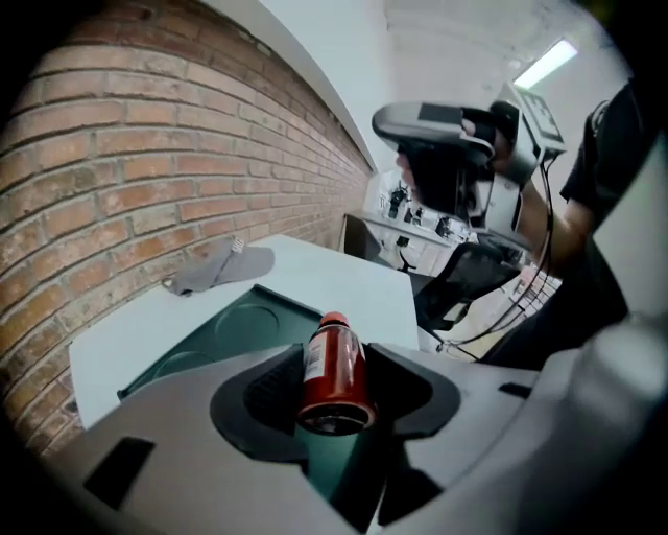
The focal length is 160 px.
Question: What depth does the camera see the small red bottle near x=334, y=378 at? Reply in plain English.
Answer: Seen from the camera, the small red bottle near x=334, y=378 lies at a depth of 3.3 in.

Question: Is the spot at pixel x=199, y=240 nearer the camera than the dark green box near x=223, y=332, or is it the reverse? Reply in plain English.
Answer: From the camera's viewpoint, the closer of the spot at pixel x=199, y=240 and the dark green box near x=223, y=332 is the dark green box near x=223, y=332.

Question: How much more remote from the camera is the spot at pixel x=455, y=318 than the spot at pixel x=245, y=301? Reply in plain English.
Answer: Compared with the spot at pixel x=245, y=301, the spot at pixel x=455, y=318 is farther from the lens by 23.7 in.

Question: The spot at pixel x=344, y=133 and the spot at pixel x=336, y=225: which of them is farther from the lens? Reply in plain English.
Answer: Between the spot at pixel x=344, y=133 and the spot at pixel x=336, y=225, the more distant from the lens is the spot at pixel x=336, y=225.

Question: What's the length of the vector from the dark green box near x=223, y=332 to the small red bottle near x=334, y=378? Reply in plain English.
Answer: The segment joining the dark green box near x=223, y=332 and the small red bottle near x=334, y=378 has a length of 6.5 in.

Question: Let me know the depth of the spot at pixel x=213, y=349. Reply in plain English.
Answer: In camera coordinates, the spot at pixel x=213, y=349 has a depth of 5.8 in.

